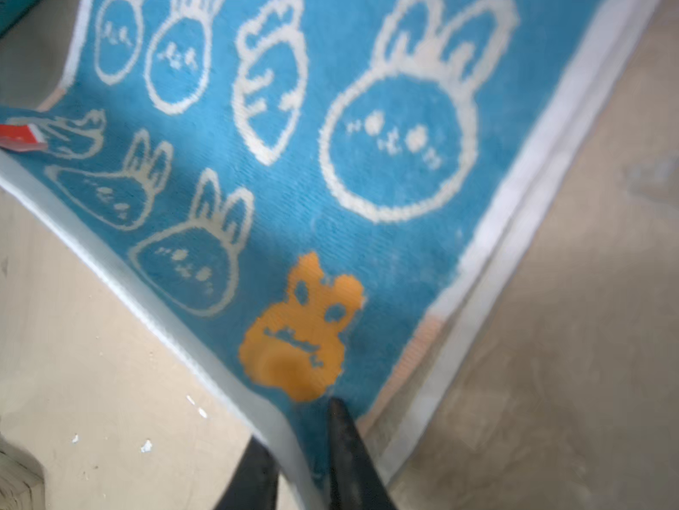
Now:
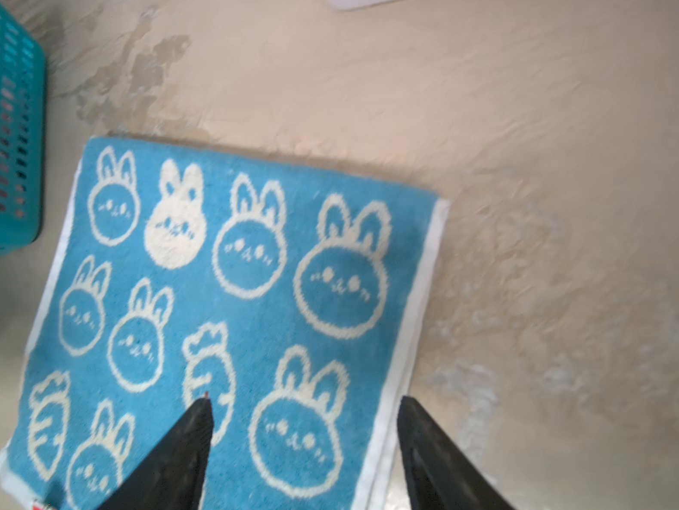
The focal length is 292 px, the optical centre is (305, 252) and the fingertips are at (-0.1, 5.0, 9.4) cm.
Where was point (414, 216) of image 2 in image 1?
out of view
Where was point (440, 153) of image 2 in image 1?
out of view
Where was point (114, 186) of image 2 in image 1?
out of view
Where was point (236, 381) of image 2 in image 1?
[309, 70]
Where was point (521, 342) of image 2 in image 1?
out of view
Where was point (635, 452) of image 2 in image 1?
out of view
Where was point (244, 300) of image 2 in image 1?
out of view
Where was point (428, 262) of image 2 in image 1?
out of view
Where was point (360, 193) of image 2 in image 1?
out of view
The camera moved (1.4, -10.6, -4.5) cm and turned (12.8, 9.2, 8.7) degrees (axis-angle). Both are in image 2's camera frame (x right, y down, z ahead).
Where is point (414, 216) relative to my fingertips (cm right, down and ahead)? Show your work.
Match in image 1: out of view, so can't triangulate
Depth ~ 13.8 cm
Right of the camera = (x - centre x) * depth / focal length = (414 - 305) * 13.8 / 292 = 5.2 cm
Down from the camera = (y - centre y) * depth / focal length = (216 - 252) * 13.8 / 292 = -1.7 cm
Offset = (right, down, depth) - fingertips = (5.2, -1.7, 13.8) - (-0.1, 5.0, 9.4) = (5.3, -6.7, 4.4) cm
If I closed now, would that point be between the fingertips? no
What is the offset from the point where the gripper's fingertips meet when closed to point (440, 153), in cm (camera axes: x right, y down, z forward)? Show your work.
Match in image 1: out of view, so can't triangulate
Depth ~ 15.1 cm
Right of the camera ~ 7.0 cm
Down from the camera ~ -4.8 cm
Offset = (right, down, depth) - fingertips = (7.0, -4.8, 15.1) - (-0.1, 5.0, 9.4) = (7.1, -9.8, 5.7) cm
If I closed now, would that point be between the fingertips? no
